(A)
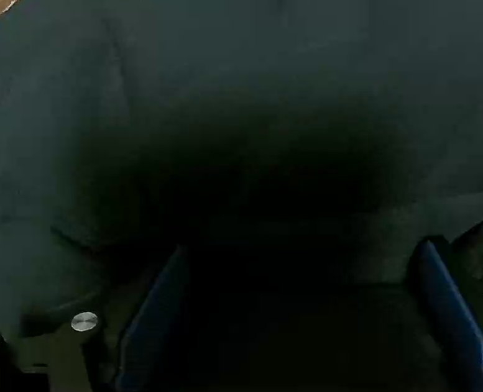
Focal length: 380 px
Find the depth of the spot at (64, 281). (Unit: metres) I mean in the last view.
0.120 metres or so.
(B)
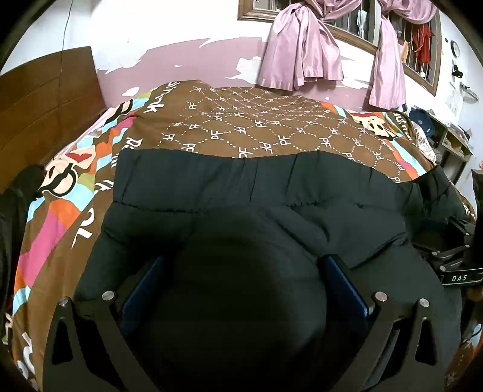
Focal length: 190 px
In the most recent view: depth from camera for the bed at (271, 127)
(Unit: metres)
Roughly 0.439 metres.
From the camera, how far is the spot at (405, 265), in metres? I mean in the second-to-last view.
Around 0.106 metres.
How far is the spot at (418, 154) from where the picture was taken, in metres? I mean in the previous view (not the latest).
Its depth is about 0.104 metres.
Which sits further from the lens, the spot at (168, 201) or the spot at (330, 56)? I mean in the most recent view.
It's the spot at (330, 56).
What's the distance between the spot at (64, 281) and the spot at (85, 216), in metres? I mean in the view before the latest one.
About 0.024 metres.
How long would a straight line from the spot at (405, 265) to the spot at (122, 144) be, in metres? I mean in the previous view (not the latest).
Best guess: 0.098 metres.
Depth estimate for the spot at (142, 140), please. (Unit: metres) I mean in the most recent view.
Looks like 0.418 metres.
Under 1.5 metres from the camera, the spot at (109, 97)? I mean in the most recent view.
yep
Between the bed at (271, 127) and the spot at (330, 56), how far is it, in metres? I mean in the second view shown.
Close to 0.758 metres.
